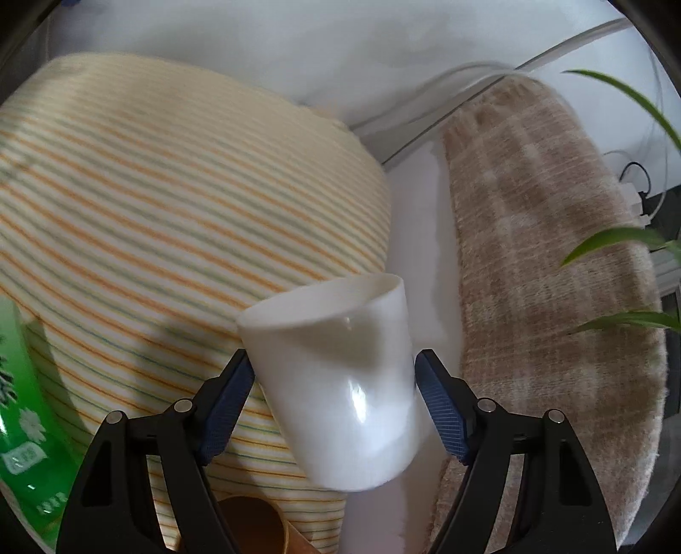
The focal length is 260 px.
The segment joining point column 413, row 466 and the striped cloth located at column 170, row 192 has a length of 26.8 cm.
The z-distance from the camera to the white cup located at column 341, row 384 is 8.2 cm.
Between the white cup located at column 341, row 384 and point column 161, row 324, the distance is 10.7 cm.
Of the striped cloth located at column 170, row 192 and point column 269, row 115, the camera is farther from point column 269, row 115.
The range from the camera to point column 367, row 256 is 21.7 cm.
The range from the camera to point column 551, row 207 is 13.8 cm.
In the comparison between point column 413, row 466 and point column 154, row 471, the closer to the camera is point column 154, row 471.
